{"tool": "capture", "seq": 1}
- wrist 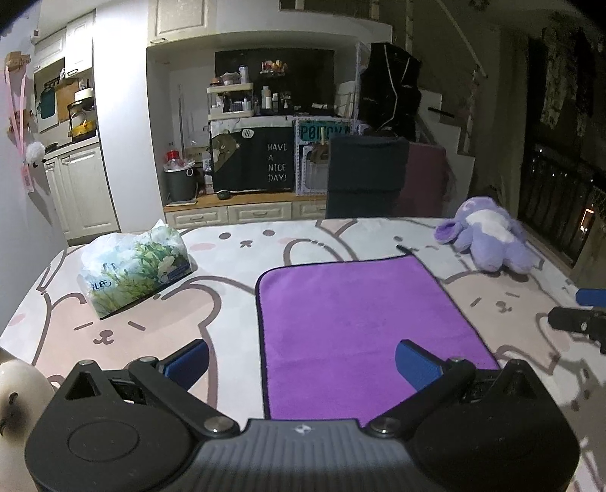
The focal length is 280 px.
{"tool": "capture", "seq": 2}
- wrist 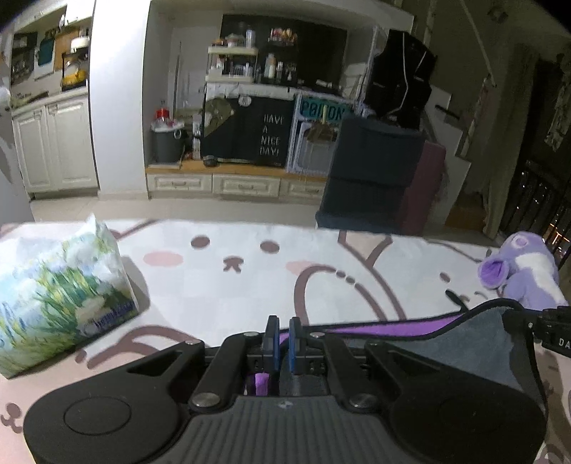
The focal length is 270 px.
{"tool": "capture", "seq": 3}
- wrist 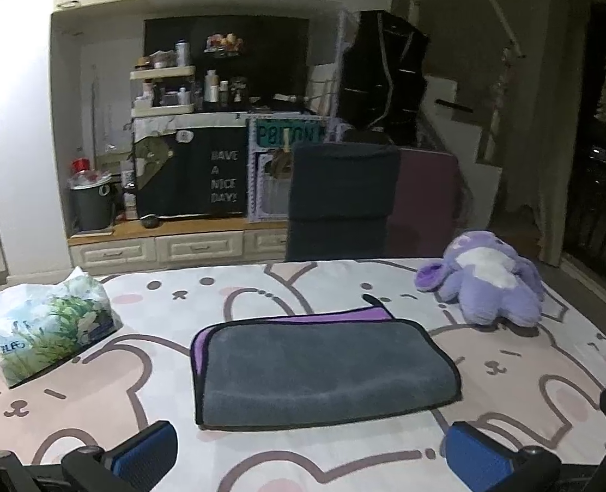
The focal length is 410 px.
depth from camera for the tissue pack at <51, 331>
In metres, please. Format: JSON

{"estimate_m": 0.42}

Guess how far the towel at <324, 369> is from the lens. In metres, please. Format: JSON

{"estimate_m": 0.46}

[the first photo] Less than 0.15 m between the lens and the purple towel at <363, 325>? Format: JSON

{"estimate": false}

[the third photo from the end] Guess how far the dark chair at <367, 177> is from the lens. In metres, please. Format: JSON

{"estimate_m": 1.17}

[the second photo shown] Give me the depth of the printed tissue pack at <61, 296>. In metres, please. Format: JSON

{"estimate_m": 0.15}

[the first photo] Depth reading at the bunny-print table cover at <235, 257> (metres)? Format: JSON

{"estimate_m": 0.48}

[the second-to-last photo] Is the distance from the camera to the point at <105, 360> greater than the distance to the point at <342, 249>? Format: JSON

{"estimate": false}

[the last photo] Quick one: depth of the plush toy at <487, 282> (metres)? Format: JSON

{"estimate_m": 0.59}

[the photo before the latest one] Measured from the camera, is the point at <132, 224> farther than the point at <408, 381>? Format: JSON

{"estimate": true}

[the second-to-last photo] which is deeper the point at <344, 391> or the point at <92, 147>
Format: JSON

{"estimate": "point at <92, 147>"}

